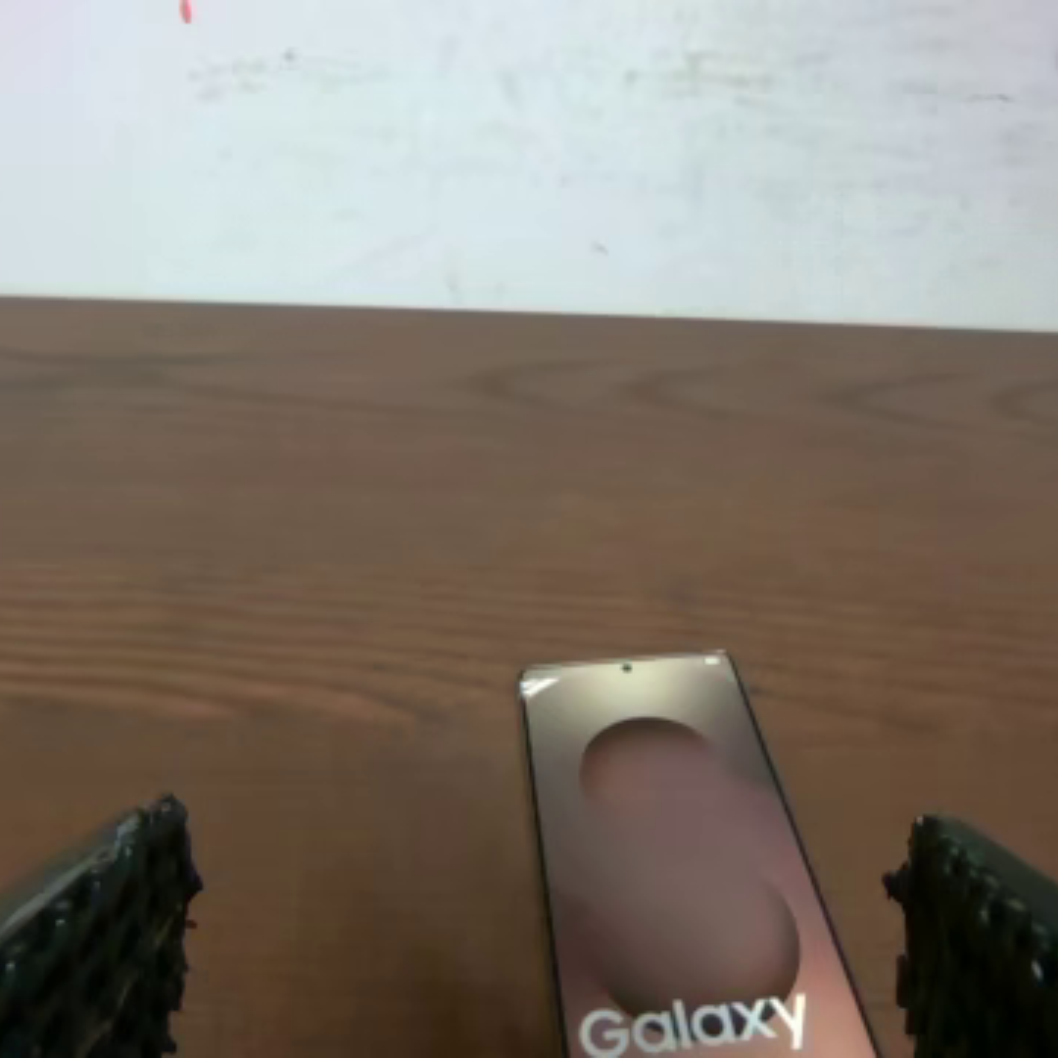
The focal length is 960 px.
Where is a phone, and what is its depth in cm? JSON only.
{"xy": [695, 953], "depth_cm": 24.9}
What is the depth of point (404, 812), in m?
0.29
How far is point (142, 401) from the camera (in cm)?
49.4
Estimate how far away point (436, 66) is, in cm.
51.7
